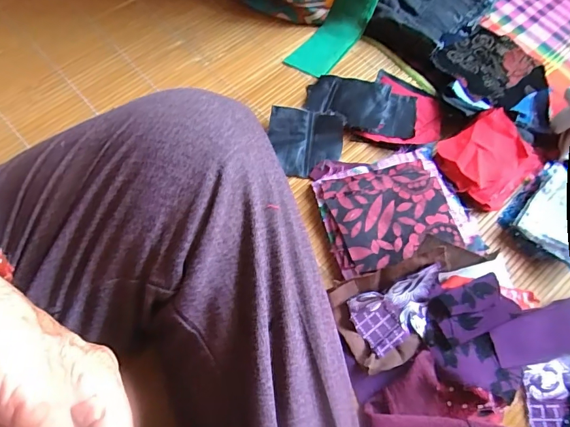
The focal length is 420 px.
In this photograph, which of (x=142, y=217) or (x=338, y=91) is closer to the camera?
(x=142, y=217)

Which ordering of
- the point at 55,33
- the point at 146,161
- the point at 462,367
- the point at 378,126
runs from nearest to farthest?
the point at 146,161 → the point at 462,367 → the point at 378,126 → the point at 55,33

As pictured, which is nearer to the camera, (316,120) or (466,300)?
(466,300)

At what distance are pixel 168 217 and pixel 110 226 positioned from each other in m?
0.035

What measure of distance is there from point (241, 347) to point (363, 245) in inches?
6.43

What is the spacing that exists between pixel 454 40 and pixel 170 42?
33.4cm

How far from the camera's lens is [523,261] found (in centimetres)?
38.5

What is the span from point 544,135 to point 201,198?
1.247ft

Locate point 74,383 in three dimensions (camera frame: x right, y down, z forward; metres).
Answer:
(-0.100, 0.081, 0.199)

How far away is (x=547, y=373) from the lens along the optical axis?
1.133 feet

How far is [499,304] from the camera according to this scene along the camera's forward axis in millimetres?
349

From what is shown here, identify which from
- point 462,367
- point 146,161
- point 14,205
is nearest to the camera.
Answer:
point 146,161

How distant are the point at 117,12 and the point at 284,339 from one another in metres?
0.430

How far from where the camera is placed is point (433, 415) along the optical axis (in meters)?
0.330

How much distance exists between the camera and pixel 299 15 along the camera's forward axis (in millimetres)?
486

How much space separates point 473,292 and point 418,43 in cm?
26.6

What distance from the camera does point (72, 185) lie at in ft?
0.803

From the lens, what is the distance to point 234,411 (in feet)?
0.812

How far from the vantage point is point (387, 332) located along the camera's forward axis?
34.9 centimetres

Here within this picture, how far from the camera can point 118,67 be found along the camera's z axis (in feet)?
1.479

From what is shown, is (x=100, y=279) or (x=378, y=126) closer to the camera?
(x=100, y=279)

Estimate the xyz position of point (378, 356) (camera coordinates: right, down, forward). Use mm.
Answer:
(76, 117, 342)

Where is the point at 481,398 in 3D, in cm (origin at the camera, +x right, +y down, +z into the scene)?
(15.2, 14.4, 32.7)
